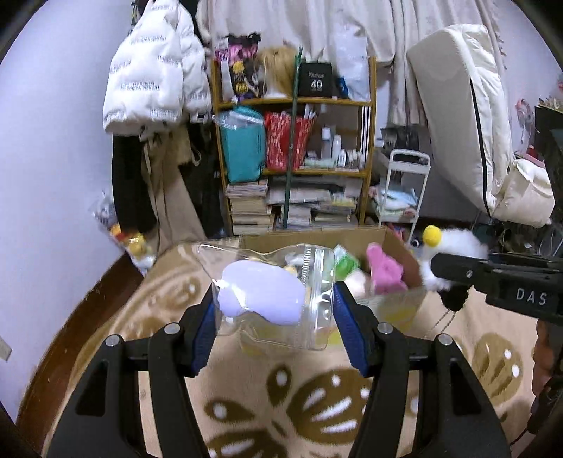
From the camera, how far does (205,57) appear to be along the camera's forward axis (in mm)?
661

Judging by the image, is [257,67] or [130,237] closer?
[257,67]

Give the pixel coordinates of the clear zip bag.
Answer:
[278, 299]

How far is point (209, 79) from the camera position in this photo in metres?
0.73

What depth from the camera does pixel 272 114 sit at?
832 millimetres

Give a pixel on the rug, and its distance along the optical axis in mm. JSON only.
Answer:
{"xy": [317, 405], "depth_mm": 198}

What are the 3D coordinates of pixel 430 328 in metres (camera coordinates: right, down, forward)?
(0.255, 0.166, 0.268)

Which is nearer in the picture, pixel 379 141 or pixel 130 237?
pixel 130 237

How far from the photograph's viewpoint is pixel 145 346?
0.06 meters

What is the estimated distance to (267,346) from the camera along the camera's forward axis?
0.802ft

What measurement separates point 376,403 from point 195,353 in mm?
62

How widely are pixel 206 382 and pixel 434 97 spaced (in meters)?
1.20

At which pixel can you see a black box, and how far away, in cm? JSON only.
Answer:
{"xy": [316, 80], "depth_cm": 74.1}

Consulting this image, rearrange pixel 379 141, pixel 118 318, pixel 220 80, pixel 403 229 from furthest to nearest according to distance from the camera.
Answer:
pixel 403 229
pixel 379 141
pixel 220 80
pixel 118 318

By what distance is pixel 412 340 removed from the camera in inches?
2.61

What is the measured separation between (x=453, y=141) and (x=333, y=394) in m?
0.95

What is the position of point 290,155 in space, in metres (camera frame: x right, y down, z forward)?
(0.051, -0.300, 0.846)

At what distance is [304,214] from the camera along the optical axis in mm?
1074

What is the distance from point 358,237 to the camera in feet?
1.11

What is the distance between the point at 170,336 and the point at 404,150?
88.2 cm
